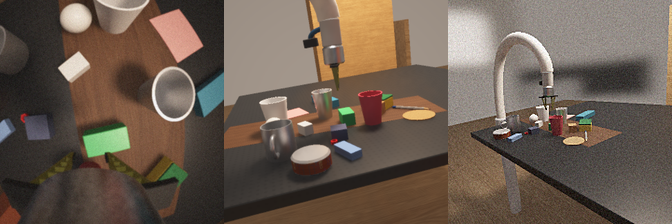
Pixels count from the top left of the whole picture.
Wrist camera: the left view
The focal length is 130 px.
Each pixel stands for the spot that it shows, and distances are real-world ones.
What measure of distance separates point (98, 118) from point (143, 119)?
8.5 centimetres

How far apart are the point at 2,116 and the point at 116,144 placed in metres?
0.24

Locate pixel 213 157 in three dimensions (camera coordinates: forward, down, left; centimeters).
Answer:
(28.6, 12.9, -29.2)

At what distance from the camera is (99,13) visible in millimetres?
164

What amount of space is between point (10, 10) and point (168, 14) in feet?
1.25

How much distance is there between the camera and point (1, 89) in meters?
0.21

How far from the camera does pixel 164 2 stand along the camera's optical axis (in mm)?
227

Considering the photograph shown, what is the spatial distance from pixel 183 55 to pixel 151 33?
81 millimetres

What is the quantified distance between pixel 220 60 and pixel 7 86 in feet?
1.72

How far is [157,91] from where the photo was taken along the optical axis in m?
0.24

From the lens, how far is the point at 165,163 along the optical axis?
23.9 cm

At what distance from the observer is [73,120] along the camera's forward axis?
233 millimetres

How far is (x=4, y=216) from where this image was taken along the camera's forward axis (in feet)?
1.79

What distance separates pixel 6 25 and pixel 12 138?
0.27 metres

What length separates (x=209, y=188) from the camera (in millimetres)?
302

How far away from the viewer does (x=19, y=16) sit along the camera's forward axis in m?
0.19

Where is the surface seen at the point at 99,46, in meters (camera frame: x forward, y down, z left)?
(0.223, -0.120, 0.020)

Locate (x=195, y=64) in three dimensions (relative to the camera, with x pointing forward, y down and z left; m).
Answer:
(0.250, -0.102, -0.193)
